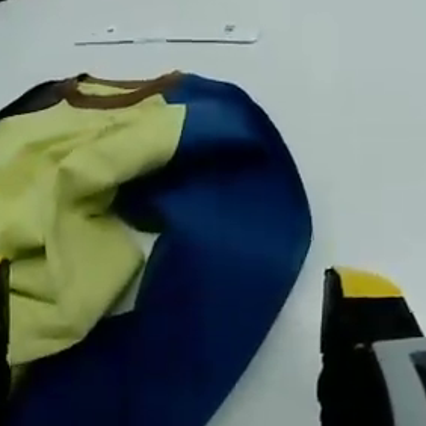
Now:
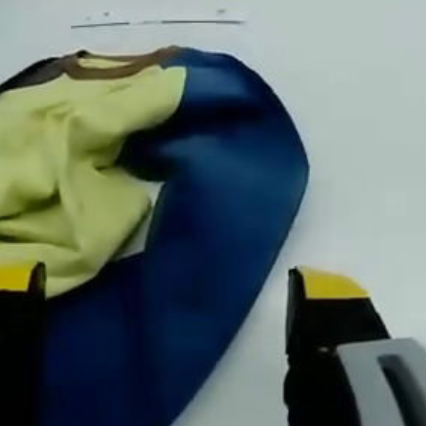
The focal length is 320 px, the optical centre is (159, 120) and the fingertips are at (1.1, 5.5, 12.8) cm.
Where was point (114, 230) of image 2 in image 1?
[102, 289]
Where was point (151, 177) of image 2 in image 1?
[146, 227]
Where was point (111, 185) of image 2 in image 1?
[102, 238]
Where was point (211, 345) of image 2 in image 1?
[196, 413]
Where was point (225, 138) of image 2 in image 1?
[226, 184]
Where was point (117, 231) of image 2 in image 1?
[106, 291]
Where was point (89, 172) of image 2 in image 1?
[80, 224]
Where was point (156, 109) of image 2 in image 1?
[152, 152]
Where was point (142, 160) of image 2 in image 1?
[137, 208]
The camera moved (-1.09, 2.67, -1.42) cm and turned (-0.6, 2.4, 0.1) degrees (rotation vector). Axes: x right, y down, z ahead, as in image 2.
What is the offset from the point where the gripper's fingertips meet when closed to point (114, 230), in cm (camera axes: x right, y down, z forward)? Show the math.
In image 1: (102, 289)
Lens distortion: too large to triangulate
Estimated depth ≈ 15.5 cm
Right of the camera ≈ -2.3 cm
Down from the camera ≈ 5.6 cm
From the fingertips = (right, down, depth) − fingertips = (-2.3, 5.6, 15.5) − (1.1, 5.5, 12.8) = (-3.4, 0.1, 2.7) cm
Between the fingers? no
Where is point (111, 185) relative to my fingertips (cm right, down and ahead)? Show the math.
In image 1: (102, 238)
Lens distortion: too large to triangulate
Estimated depth ≈ 18.3 cm
Right of the camera = (x − centre x) × depth / focal length = (111 − 159) × 18.3 / 320 = -2.7 cm
Down from the camera = (y − centre y) × depth / focal length = (185 − 120) × 18.3 / 320 = 3.7 cm
From the fingertips = (right, down, depth) − fingertips = (-2.7, 3.7, 18.3) − (1.1, 5.5, 12.8) = (-3.8, -1.8, 5.5) cm
Between the fingers? no
